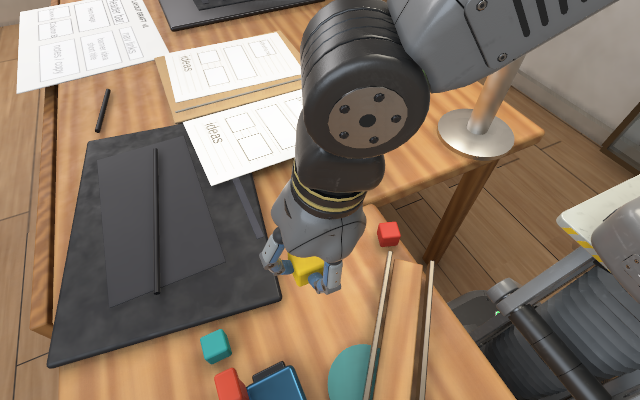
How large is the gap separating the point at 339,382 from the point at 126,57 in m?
1.12

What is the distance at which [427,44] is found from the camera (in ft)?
0.46

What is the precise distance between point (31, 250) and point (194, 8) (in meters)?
1.26

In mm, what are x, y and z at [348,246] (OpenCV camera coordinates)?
(23, 38, 273)

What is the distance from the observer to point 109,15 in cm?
123.7

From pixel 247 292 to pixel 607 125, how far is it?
2.22 m

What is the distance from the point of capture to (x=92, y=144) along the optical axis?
784 mm

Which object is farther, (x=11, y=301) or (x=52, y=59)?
(x=11, y=301)

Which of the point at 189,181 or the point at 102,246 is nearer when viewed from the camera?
the point at 102,246

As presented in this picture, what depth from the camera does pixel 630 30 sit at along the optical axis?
1.61 m

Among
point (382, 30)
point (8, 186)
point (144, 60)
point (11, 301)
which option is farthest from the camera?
point (8, 186)

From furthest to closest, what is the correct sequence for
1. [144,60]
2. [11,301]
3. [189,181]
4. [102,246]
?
1. [11,301]
2. [144,60]
3. [189,181]
4. [102,246]

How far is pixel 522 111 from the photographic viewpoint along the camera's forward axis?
2.07 metres

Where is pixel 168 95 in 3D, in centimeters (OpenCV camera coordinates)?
(-41.4, -28.5, 90.6)

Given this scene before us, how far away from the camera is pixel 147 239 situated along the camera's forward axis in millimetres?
618

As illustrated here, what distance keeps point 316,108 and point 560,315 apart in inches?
25.80

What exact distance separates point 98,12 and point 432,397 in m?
1.61

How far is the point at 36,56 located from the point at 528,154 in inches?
86.76

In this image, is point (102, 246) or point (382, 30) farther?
point (102, 246)

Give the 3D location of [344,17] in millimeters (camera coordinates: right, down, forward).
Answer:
(12, -90, 164)

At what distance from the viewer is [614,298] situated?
0.49 meters

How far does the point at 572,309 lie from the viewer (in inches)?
21.79

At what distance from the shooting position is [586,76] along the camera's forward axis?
6.077ft
